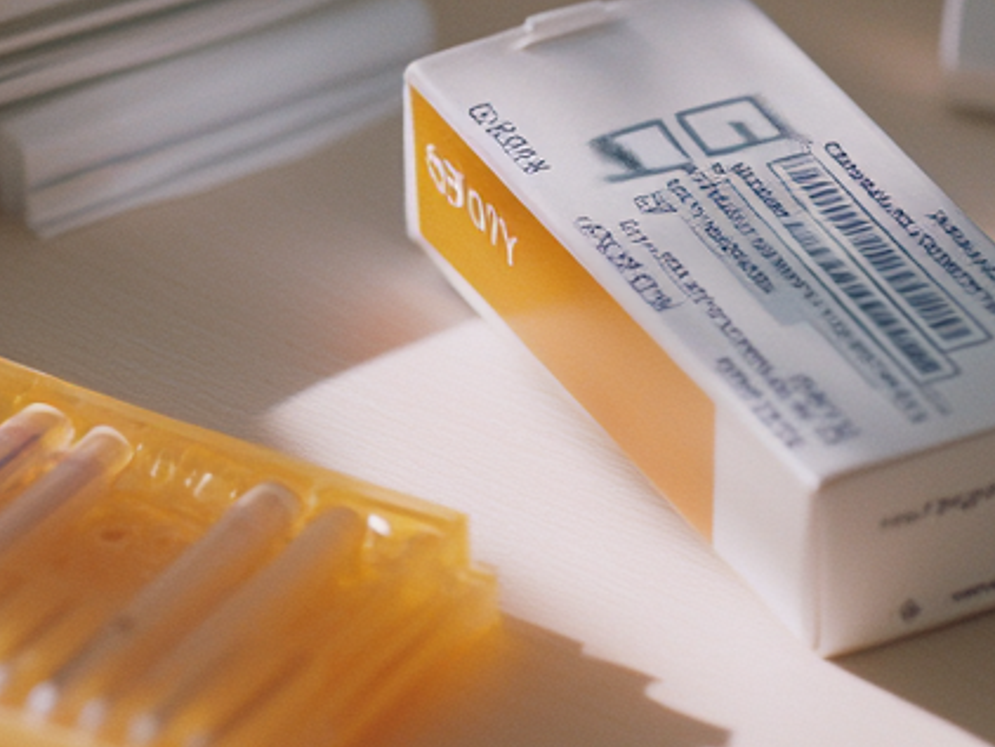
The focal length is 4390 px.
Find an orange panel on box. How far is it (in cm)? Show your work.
Position in the image: (567, 319)
Edge pixels: (411, 97), (710, 536)
Span in pixels = √((710 − 411)² + (536 − 97)²) = 531 px
Real span ≈ 6.1 cm
Distance from the camera = focal length × real span / span in pixels = 4390 × 6.1 / 531 = 50.4 cm
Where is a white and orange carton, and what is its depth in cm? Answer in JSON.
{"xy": [774, 314], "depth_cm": 48.6}
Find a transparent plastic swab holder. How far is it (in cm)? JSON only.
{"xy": [104, 604], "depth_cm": 47.1}
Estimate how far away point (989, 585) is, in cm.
48.4
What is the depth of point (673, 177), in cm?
50.7
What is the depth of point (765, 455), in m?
0.472
